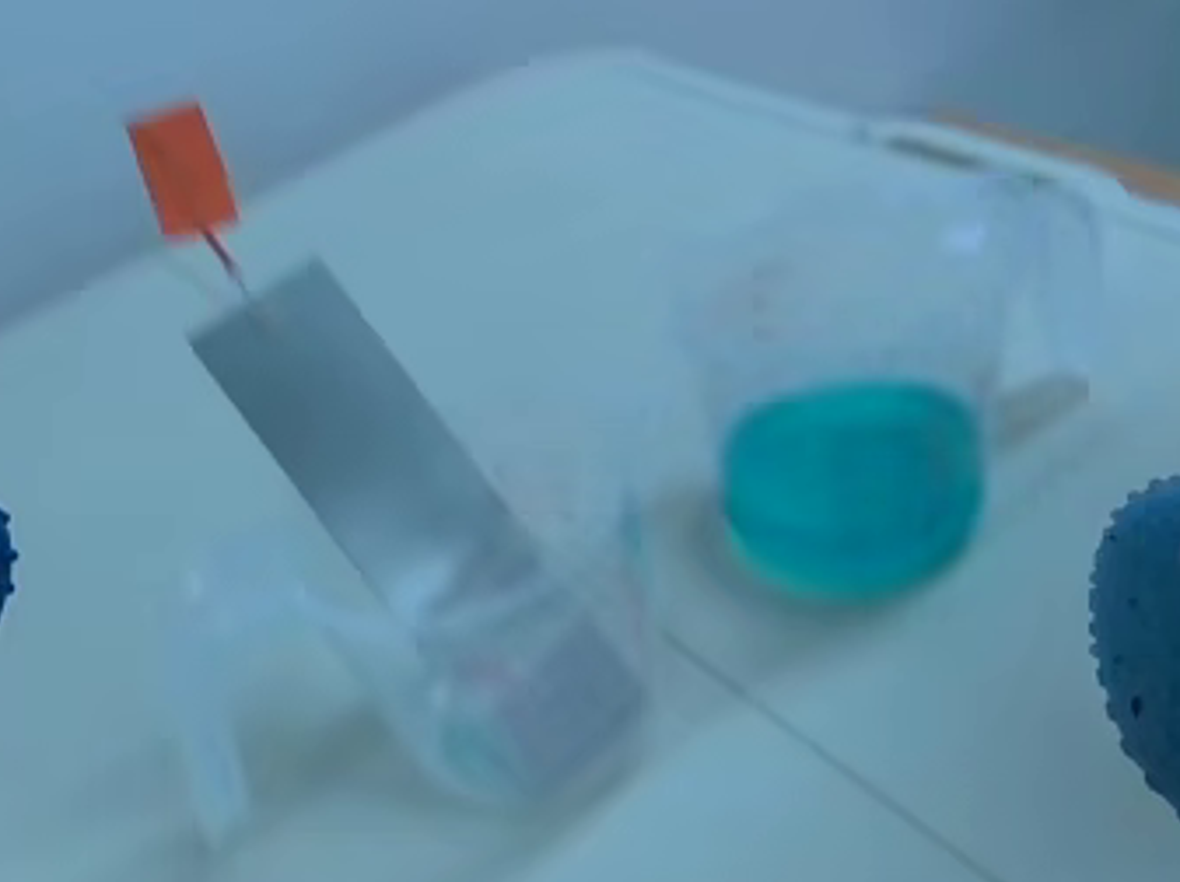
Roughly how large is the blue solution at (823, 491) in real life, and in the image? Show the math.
Physical size ≈ 7.3 cm
Edge pixels: (723, 491), (982, 491)
Size in pixels = 982 − 723 = 259 px
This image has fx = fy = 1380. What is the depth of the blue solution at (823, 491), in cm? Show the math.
Distance from the camera = focal length × physical size ÷ size in pixels = 1380 × 7.3 ÷ 259 = 38.9 cm
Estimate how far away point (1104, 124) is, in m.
1.203
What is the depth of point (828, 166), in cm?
60.0
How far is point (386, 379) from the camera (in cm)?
37.6
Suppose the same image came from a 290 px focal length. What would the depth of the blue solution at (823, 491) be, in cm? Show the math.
Distance from the camera = focal length × physical size ÷ size in pixels = 290 × 7.3 ÷ 259 = 8.2 cm
